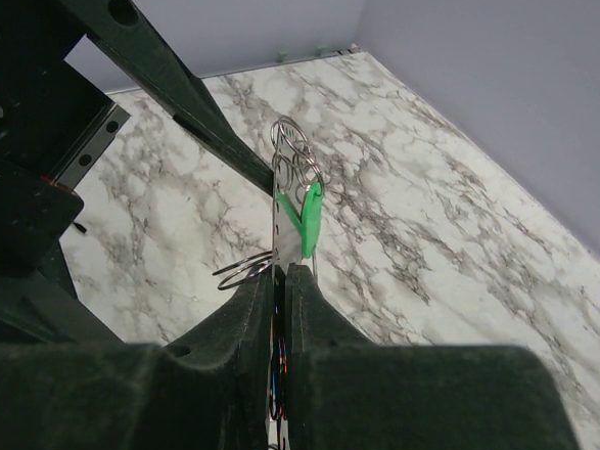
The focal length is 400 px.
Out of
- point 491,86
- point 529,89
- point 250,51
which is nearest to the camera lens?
point 529,89

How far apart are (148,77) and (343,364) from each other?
0.433 feet

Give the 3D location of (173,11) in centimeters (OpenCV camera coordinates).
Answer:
(-21.8, -36.7, 68.0)

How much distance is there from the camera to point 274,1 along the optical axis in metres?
0.77

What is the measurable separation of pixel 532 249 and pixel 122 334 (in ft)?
1.95

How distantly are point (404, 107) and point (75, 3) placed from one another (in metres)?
0.75

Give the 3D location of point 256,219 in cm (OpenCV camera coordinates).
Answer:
(-6.1, -0.8, 56.0)

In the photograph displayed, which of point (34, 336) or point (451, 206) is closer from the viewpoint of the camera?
point (34, 336)

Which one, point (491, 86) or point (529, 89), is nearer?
point (529, 89)

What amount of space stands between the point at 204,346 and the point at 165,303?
16.35 inches

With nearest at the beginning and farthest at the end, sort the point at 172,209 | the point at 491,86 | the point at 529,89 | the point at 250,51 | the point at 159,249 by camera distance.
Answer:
the point at 159,249 → the point at 172,209 → the point at 529,89 → the point at 491,86 → the point at 250,51

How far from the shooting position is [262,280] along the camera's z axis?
0.12 m

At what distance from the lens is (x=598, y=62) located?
56.5 cm

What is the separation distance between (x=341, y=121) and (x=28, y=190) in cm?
62.6

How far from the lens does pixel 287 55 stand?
0.89 metres

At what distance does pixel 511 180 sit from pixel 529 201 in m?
0.05

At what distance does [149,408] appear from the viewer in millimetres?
38

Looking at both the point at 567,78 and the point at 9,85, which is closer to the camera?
the point at 9,85

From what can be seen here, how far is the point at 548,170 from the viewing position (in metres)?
0.68

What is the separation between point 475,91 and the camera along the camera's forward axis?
29.30 inches

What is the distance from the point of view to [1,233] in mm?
168

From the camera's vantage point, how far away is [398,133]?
29.25 inches

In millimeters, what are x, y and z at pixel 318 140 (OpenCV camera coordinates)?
(32, -145, 688)
